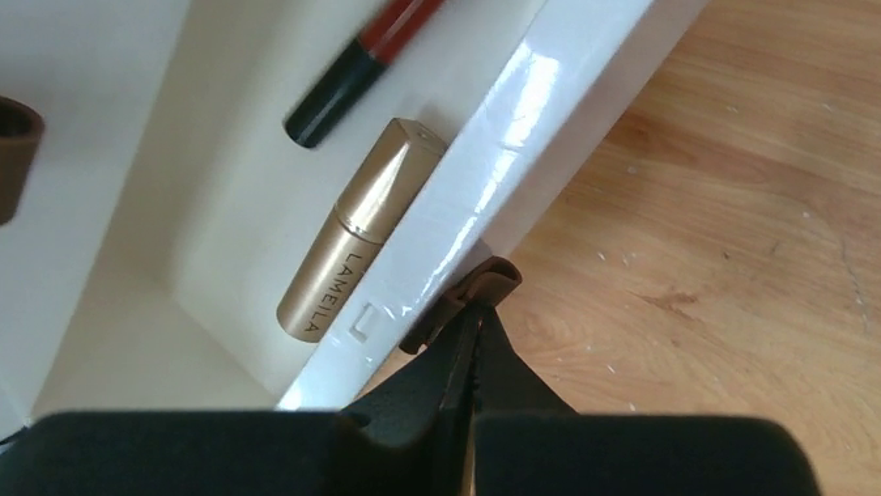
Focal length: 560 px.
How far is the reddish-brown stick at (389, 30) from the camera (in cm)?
16.0
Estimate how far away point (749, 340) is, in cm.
23.6
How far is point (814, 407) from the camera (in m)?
0.233
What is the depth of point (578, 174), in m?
0.245
